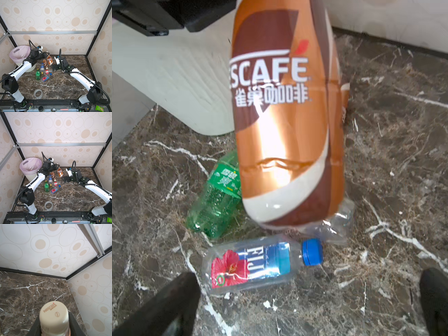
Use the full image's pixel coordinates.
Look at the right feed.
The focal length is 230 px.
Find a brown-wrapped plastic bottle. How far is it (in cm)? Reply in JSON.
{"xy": [283, 108], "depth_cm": 9.7}
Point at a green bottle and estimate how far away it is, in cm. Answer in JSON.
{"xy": [216, 196], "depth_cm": 34.8}
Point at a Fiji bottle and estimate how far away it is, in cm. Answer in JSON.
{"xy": [259, 265], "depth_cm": 29.0}
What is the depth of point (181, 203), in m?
0.422
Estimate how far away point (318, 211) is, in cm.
10.6
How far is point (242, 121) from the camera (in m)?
0.104
